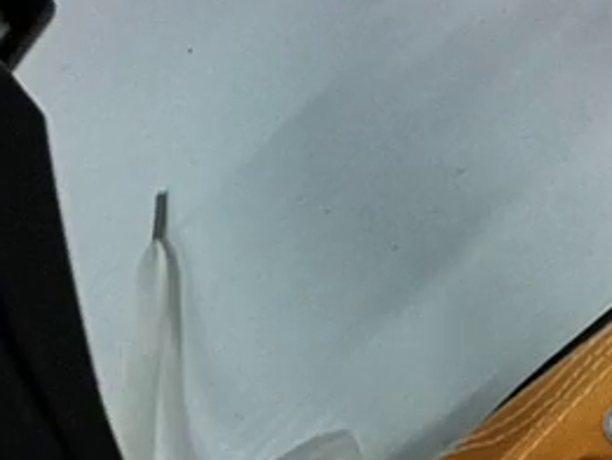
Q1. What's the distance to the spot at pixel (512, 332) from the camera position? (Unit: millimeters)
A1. 195 millimeters

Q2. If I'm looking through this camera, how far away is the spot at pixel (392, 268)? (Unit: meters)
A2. 0.216 meters

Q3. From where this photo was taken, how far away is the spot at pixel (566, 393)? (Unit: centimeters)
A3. 14.7 centimeters

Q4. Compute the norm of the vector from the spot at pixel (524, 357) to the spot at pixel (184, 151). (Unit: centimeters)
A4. 13.2 centimeters

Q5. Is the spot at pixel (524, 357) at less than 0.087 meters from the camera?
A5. No

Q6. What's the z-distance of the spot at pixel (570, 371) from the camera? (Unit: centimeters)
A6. 15.0 centimeters

